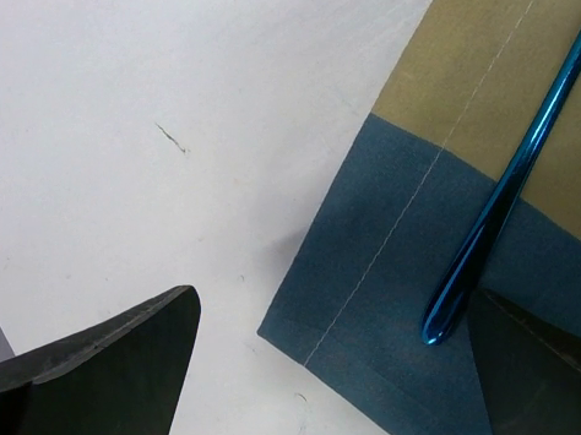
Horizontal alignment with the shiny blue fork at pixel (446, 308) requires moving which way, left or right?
right
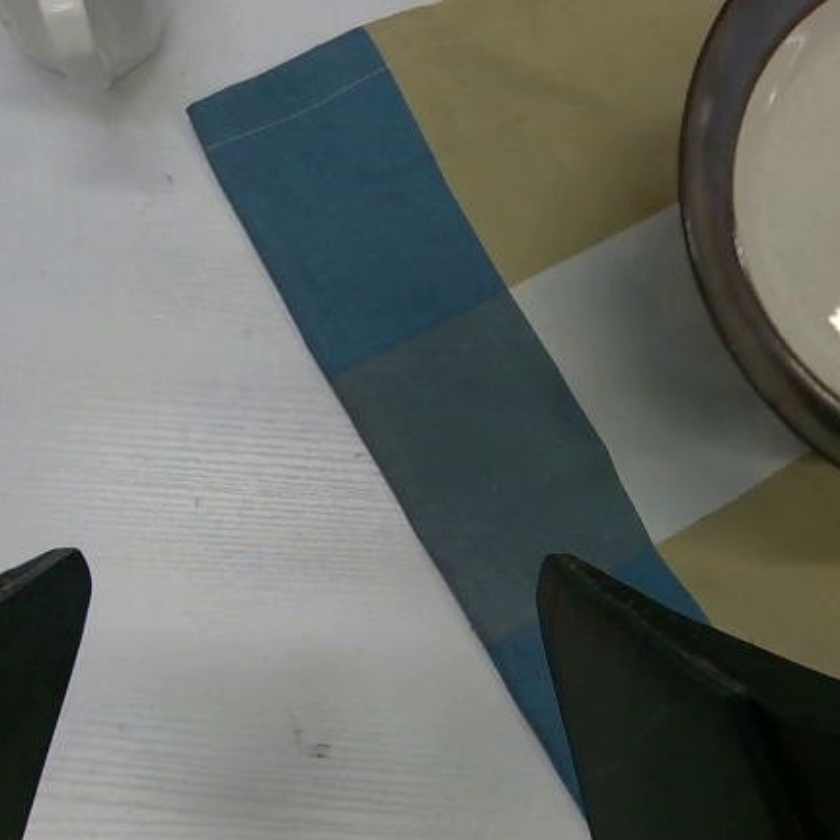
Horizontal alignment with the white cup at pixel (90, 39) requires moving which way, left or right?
left
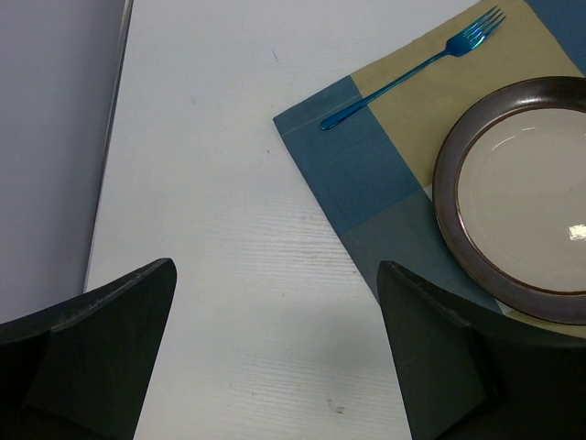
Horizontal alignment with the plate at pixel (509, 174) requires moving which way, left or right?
right
